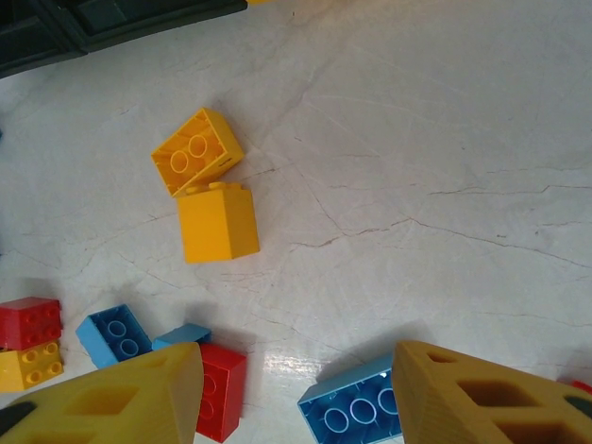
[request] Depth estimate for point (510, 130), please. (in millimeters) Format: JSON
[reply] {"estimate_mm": 172}
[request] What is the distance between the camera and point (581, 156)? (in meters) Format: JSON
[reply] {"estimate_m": 0.163}
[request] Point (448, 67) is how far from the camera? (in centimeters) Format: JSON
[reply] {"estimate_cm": 18.1}
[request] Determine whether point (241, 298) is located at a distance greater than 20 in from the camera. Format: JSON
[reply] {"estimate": false}
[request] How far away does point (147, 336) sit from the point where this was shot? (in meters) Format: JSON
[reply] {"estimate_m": 0.266}
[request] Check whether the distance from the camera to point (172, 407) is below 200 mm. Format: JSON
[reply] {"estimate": true}
